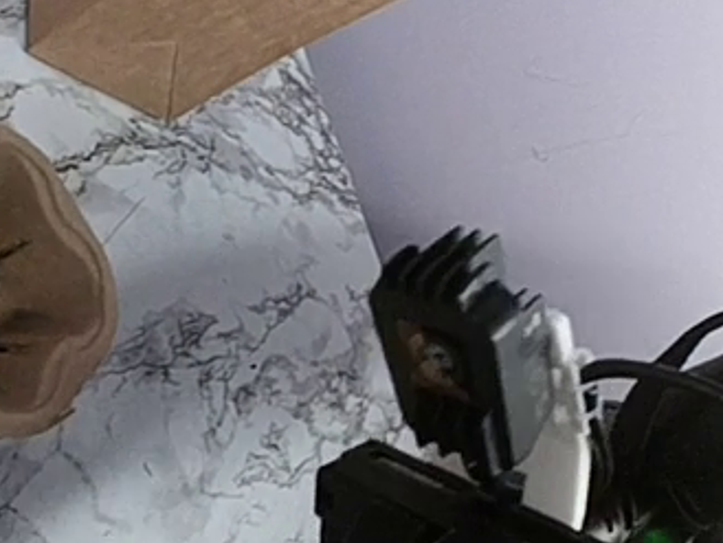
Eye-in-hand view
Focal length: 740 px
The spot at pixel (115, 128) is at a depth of 0.418 m.
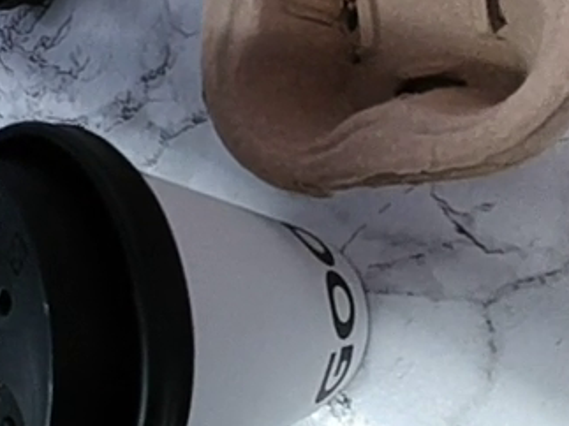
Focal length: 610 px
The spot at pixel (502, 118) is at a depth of 0.118 m.
